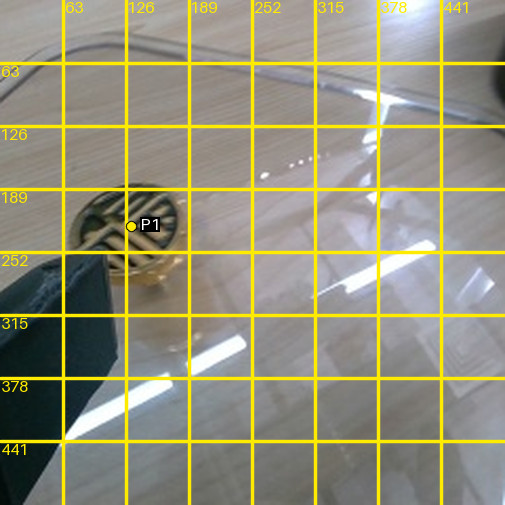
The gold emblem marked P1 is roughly 3.3 centimetres across.
